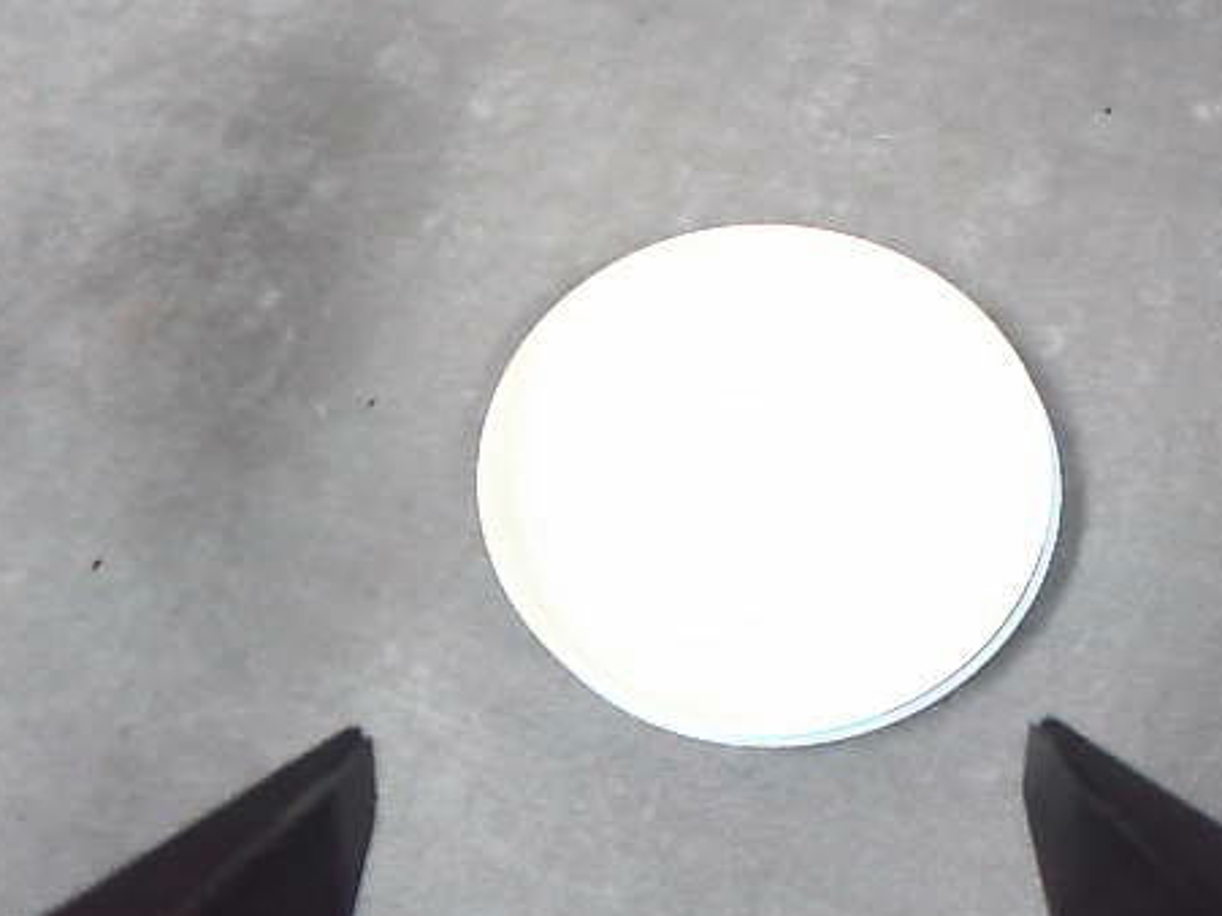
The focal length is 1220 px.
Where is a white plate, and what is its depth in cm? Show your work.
Pixel: (770, 475)
Opposite edges: (518, 610), (1018, 360)
Size in the image = sqrt((1018 - 518)^2 + (610 - 360)^2) = 559 px
Real size: about 20.4 cm
Depth = focal length * real size / size in the image = 1220 * 20.4 / 559 = 44.5 cm
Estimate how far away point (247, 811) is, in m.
0.101
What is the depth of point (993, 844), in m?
0.391
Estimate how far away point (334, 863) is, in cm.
11.0
